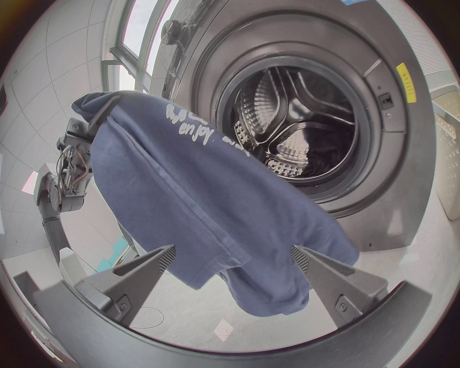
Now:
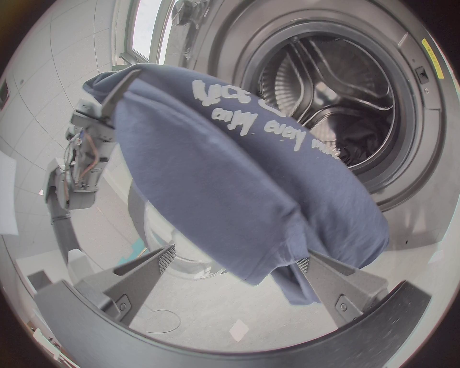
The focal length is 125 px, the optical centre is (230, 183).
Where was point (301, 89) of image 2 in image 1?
[277, 104]
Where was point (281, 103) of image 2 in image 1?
[260, 113]
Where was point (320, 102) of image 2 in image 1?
[295, 115]
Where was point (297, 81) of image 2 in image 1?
[275, 96]
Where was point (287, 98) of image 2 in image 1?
[267, 109]
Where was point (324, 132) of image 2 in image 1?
[298, 142]
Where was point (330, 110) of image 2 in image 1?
[303, 124]
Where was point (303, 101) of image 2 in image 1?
[279, 115]
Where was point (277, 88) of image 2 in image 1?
[256, 101]
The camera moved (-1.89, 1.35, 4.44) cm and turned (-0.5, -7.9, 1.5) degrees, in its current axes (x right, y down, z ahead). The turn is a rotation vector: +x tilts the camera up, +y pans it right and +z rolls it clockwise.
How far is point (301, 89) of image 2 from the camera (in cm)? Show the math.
Same point in image 1: (277, 104)
Lens distortion: too large to triangulate
Depth ≈ 32.9 cm
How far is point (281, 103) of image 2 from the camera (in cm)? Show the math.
Same point in image 1: (260, 113)
Lens distortion: too large to triangulate
Depth ≈ 41.7 cm
